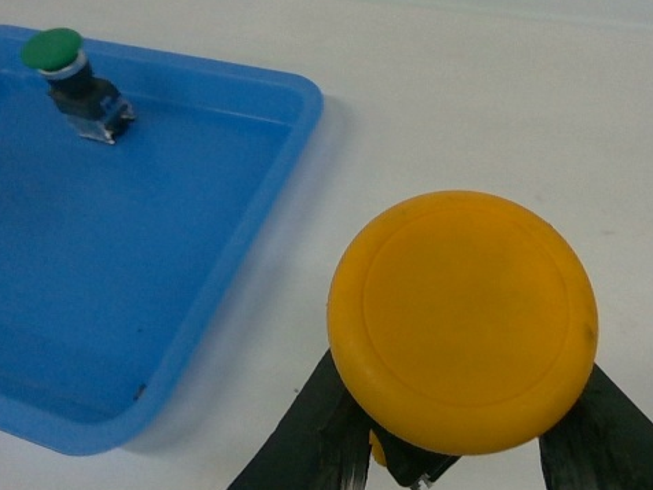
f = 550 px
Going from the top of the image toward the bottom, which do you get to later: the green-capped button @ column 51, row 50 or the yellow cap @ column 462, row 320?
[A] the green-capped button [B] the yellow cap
[B] the yellow cap
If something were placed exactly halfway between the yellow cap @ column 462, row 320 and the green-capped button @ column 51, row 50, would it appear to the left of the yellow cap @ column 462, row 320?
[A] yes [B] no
[A] yes
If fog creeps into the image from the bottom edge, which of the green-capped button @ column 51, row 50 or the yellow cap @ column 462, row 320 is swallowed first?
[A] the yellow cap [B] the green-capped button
[A] the yellow cap
